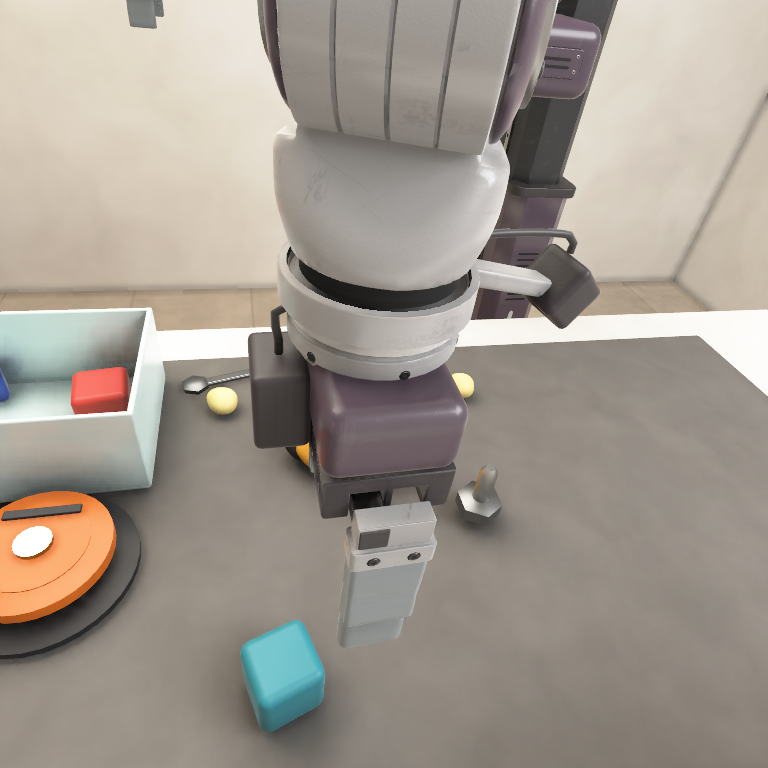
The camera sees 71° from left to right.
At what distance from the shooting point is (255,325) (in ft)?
6.66

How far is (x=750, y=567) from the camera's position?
49.3 centimetres

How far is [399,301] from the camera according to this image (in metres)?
0.16

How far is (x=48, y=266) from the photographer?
199.2 cm

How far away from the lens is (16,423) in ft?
1.34

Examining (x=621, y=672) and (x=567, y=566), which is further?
(x=567, y=566)

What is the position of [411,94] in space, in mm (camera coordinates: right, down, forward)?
(6, -68, 124)

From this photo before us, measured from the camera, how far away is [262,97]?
1.79 metres

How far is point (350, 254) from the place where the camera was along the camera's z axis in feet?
0.49

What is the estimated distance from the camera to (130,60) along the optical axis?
164.6 centimetres

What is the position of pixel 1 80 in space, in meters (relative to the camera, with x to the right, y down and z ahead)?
(-1.152, -0.914, 1.607)

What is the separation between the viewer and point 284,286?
171 mm

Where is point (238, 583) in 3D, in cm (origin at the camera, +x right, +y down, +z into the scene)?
(-11.7, 16.0, 42.8)

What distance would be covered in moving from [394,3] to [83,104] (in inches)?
79.29

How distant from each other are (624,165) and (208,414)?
2278mm

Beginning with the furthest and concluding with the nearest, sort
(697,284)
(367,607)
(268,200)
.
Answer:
(697,284) > (268,200) > (367,607)

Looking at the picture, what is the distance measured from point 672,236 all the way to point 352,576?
284.4cm

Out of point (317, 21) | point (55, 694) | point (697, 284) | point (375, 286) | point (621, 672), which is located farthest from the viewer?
point (697, 284)

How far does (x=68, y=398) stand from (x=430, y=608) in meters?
0.42

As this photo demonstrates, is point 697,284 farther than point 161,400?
Yes

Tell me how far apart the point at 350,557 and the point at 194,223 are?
206.4cm

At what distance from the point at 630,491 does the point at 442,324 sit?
1.536 ft

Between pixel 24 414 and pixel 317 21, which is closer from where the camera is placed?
pixel 317 21
